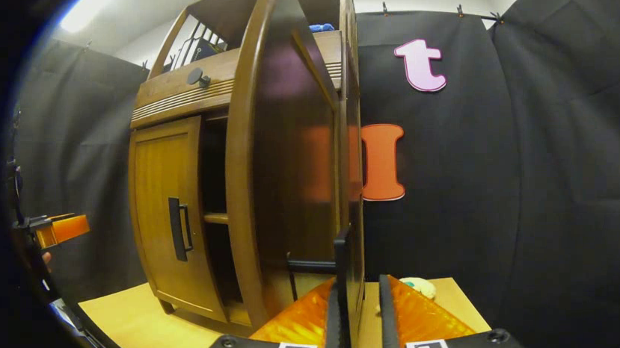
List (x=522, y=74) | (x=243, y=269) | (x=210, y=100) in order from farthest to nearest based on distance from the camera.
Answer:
1. (x=522, y=74)
2. (x=210, y=100)
3. (x=243, y=269)

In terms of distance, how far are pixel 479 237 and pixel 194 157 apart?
97.4 cm

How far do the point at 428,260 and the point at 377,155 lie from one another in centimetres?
51.5

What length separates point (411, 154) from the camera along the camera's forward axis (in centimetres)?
83.6

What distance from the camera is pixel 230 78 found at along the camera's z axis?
42.3cm

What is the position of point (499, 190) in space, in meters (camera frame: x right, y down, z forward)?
(0.717, 0.073, 0.701)

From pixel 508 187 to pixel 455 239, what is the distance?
31.9 cm

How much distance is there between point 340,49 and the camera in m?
0.378

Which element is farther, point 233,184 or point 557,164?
point 557,164

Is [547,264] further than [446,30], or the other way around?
[446,30]

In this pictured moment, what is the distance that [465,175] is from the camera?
76.2 centimetres

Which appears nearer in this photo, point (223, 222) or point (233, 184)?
point (233, 184)

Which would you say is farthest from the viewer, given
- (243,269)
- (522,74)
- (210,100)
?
(522,74)

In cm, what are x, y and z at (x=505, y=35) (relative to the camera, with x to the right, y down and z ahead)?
(88.2, -78.5, 66.1)

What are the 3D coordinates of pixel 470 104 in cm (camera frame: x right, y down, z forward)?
(62.6, -32.5, 76.4)

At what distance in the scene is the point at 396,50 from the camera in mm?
868

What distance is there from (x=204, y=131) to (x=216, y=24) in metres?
0.612

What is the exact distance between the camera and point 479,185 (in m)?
0.739

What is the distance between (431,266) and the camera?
2.589 feet

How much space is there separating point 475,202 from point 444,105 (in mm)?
455

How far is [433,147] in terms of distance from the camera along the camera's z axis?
0.811m

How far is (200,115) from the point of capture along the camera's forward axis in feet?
1.469

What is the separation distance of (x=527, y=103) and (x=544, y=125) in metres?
0.141
